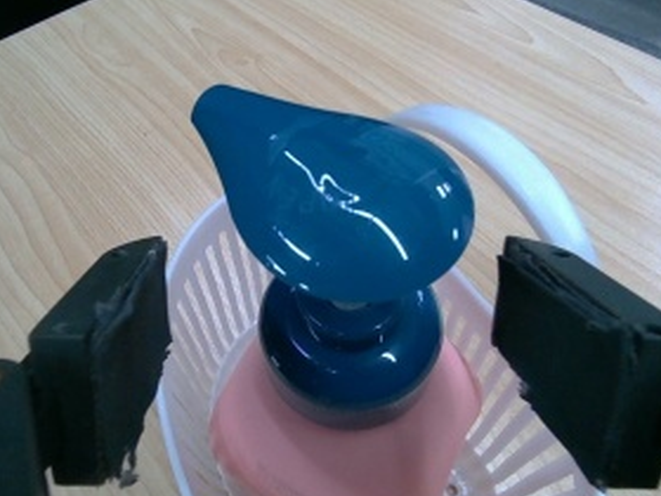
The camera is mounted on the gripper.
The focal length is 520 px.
[request] Please tell me the depth of the spot at pixel [17, 317] as seen from the camera.
[reply] 24.9 cm
[request] Which is closer to the camera if you compare the small white slatted basket seen at [194, 301] and the pink pump bottle seen at [343, 442]?
[reply] the pink pump bottle
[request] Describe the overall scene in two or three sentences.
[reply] A pink bottle with a glossy dark blue pump top stands in a white slatted plastic basket with a handle. The basket rests on a light wood-grain surface. Two black gripper fingers are visible at the left and right sides of the view.
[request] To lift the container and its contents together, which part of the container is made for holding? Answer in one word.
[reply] Handle
